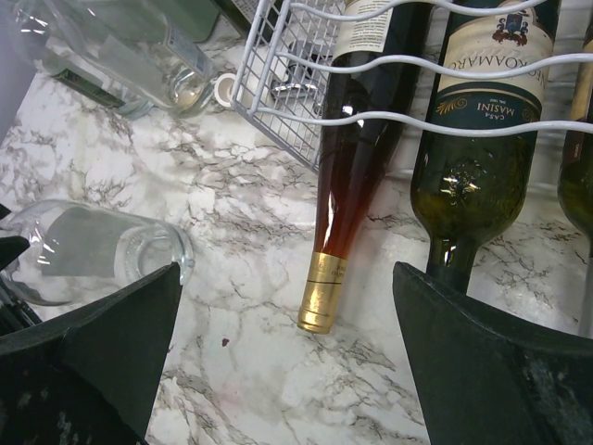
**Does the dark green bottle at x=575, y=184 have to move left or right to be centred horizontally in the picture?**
left

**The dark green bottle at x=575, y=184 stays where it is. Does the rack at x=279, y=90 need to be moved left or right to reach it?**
right

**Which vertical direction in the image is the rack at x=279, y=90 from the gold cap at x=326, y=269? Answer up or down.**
up

